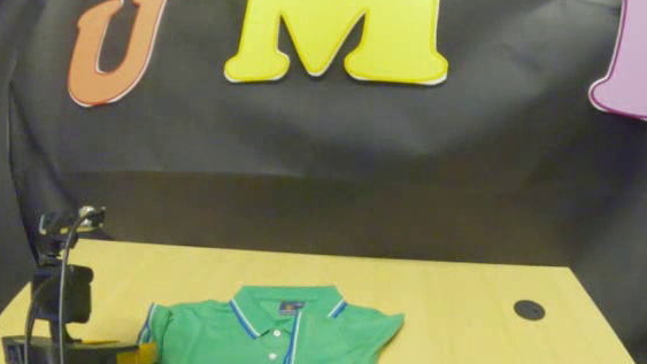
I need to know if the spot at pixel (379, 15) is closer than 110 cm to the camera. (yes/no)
yes

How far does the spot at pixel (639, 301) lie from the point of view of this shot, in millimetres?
471 mm

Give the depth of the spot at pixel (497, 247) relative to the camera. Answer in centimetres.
58.7 cm

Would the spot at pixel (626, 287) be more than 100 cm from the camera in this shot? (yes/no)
no

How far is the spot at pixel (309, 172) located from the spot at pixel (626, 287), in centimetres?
63.6 cm

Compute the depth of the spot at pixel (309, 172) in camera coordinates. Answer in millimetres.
582 mm

